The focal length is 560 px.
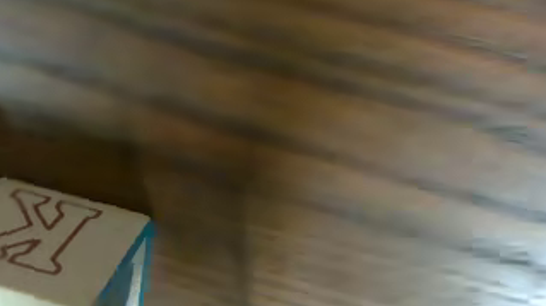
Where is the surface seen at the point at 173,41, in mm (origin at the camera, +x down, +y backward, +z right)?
(-18, -89, -16)

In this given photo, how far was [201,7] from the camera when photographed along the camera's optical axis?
0.283ft

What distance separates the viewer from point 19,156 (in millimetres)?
100

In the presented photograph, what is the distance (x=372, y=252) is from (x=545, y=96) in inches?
1.40

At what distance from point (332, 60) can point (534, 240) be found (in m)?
0.043

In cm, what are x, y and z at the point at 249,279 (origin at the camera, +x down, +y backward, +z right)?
(2.3, -10.3, -0.5)

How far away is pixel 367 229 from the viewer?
0.097 meters

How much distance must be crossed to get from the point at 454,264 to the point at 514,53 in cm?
3.5

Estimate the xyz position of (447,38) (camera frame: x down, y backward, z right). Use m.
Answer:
(-0.017, -0.084, 0.025)

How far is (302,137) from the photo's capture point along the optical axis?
0.092m

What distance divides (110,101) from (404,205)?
5.2cm

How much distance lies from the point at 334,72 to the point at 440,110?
17 mm

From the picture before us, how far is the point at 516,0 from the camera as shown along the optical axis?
0.268 feet

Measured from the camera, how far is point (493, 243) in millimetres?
95

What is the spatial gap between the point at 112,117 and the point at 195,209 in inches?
0.87

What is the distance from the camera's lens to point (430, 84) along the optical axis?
0.087m

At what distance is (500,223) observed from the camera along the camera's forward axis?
3.68 inches

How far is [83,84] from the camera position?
93mm
